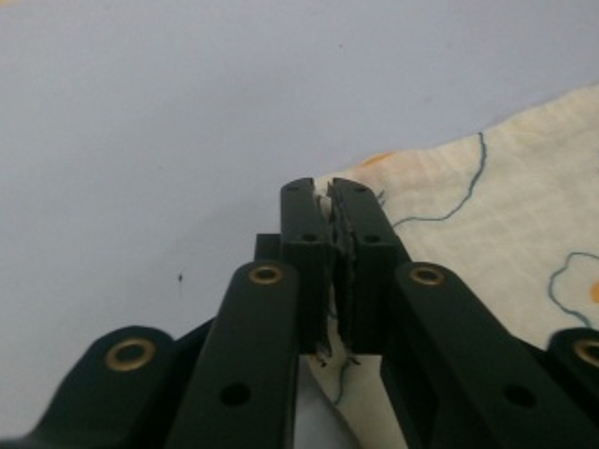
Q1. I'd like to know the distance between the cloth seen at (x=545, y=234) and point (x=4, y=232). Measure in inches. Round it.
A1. ~6 inches

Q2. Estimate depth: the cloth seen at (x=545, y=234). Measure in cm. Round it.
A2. ~12 centimeters

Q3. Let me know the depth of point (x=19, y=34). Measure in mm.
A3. ~141 millimeters

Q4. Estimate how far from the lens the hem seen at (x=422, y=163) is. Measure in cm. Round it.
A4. ~13 centimeters

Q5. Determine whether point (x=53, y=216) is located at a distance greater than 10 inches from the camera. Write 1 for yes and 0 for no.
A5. 0

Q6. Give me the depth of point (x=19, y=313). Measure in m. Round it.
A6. ~0.10 meters

